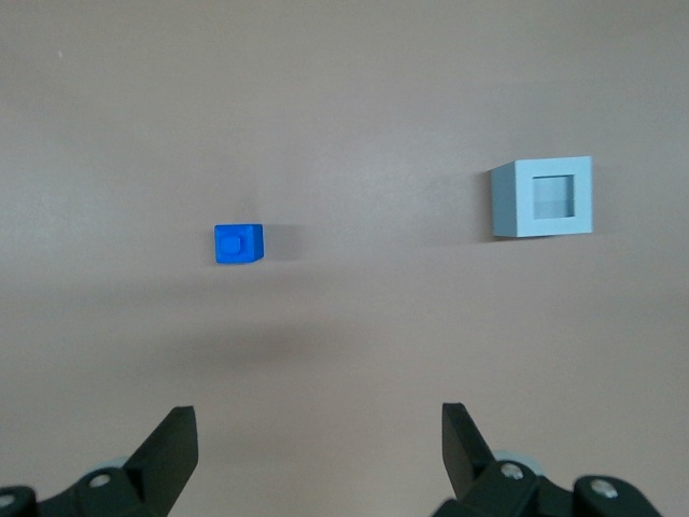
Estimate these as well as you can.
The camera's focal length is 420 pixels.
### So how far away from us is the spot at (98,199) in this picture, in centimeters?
55.1 cm

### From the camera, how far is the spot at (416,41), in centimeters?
54.4 cm

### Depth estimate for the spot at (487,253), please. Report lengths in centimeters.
57.1 cm

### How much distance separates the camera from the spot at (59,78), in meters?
0.535 m

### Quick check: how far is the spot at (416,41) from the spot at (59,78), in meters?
0.468 m

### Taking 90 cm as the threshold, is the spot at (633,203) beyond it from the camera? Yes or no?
no

